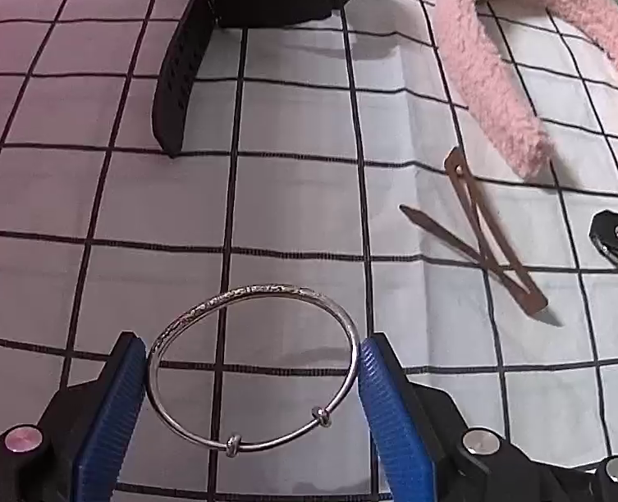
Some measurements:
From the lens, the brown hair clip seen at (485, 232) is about nineteen centimetres away.
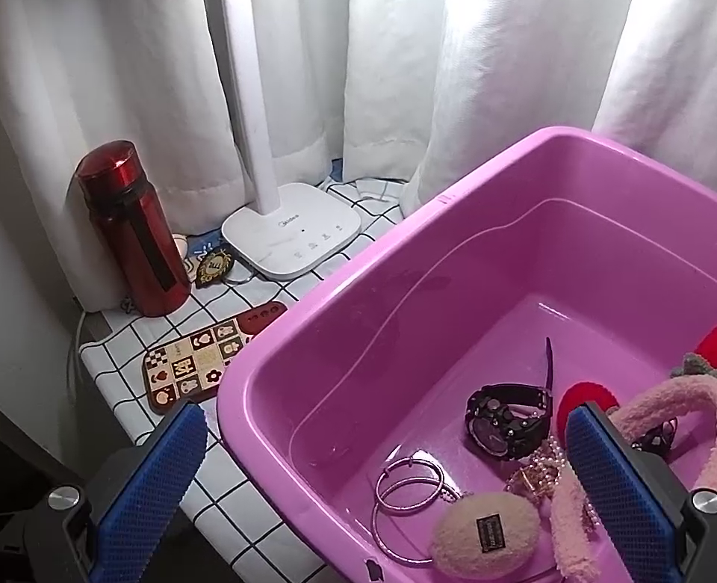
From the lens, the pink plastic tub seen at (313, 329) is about twenty-three centimetres away.
